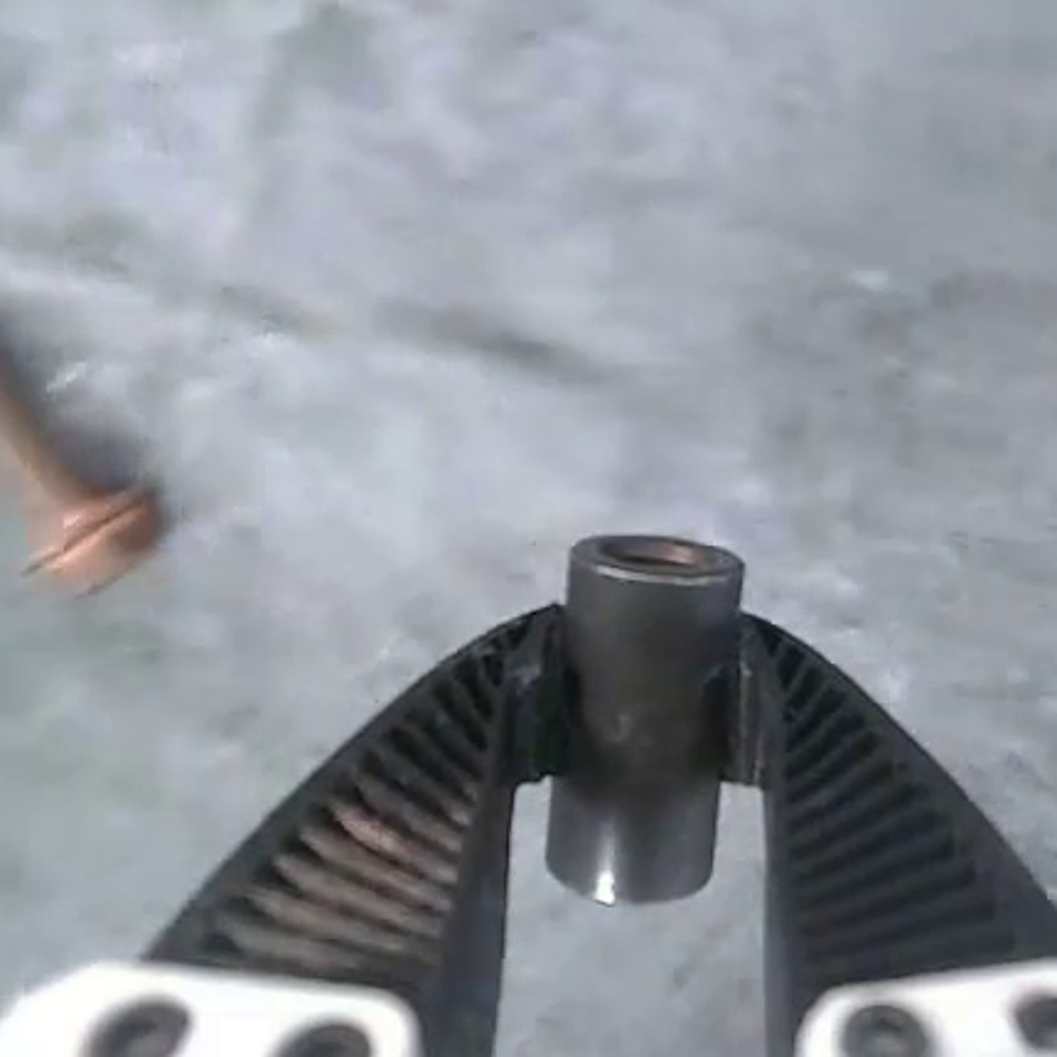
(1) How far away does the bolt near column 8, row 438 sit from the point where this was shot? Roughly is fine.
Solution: Close to 17 centimetres.
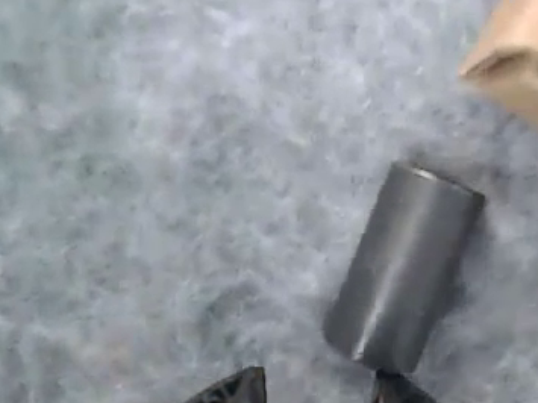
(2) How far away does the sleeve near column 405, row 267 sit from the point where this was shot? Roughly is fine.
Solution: Close to 13 centimetres.
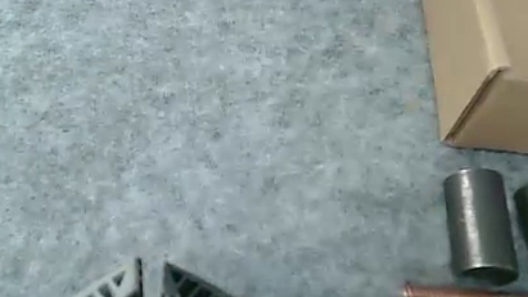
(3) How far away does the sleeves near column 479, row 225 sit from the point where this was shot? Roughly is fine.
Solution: Close to 17 centimetres.
